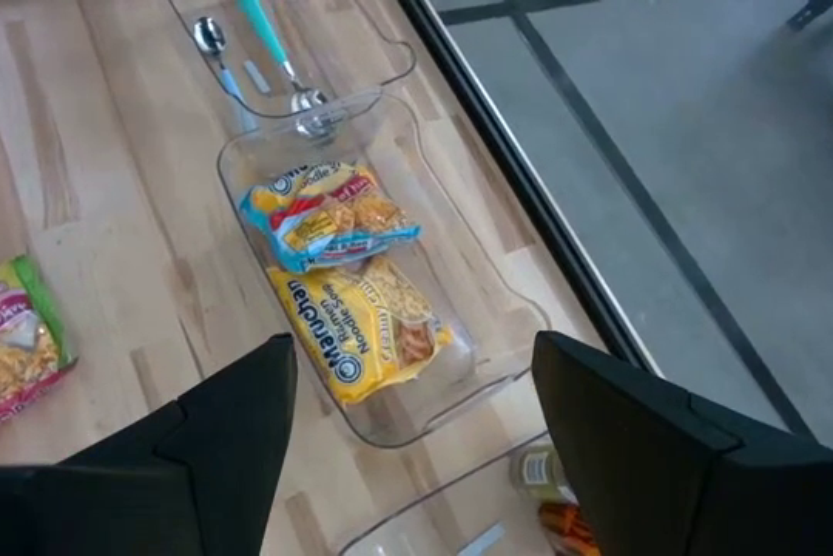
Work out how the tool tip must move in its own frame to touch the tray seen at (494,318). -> 10 cm right, 15 cm down and 34 cm forward
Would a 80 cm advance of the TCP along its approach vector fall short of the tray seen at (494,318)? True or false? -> false
